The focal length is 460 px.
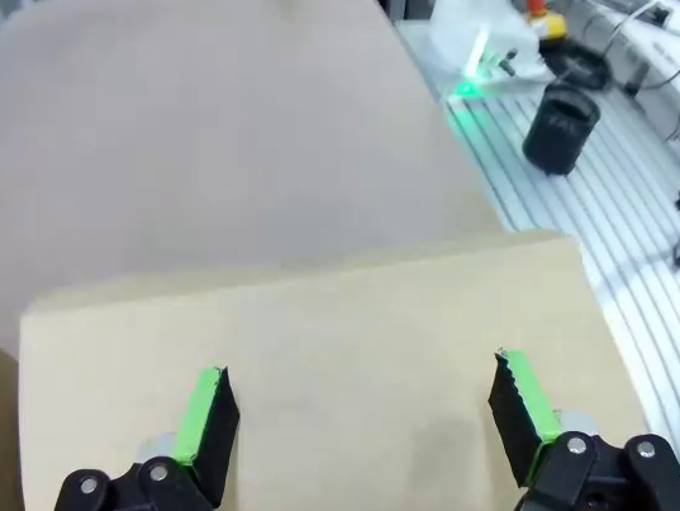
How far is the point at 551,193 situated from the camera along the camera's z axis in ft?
1.840

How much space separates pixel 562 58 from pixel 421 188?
1.912ft

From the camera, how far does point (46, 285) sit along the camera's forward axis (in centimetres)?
29.7

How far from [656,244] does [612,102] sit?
31.8cm

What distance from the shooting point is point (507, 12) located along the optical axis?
2.006 feet

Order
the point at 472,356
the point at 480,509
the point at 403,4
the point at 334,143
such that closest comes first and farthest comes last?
the point at 480,509, the point at 472,356, the point at 334,143, the point at 403,4

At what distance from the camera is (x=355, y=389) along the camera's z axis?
0.164 metres

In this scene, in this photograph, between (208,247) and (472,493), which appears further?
(208,247)

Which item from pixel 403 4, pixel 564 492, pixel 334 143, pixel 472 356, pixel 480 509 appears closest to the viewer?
pixel 564 492

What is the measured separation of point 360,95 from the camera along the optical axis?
1.407 ft

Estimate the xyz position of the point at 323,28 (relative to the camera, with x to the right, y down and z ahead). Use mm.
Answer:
(-20, -272, 506)

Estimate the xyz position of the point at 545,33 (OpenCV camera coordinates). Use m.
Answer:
(0.364, -0.393, 0.694)

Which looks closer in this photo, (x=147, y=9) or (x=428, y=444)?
(x=428, y=444)

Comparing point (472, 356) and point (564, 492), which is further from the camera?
point (472, 356)

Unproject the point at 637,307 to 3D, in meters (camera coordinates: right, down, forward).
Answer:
(0.355, 0.062, 0.467)

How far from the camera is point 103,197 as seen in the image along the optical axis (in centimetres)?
34.6

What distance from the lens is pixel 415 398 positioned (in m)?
0.163

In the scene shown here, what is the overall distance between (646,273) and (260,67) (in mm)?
523

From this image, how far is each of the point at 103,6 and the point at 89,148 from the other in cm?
33.8

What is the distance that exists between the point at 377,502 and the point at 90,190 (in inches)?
13.25

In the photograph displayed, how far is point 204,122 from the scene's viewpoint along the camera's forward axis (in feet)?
1.308

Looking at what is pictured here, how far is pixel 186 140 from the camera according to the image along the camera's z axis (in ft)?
1.265

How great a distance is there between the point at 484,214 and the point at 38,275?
1.162ft
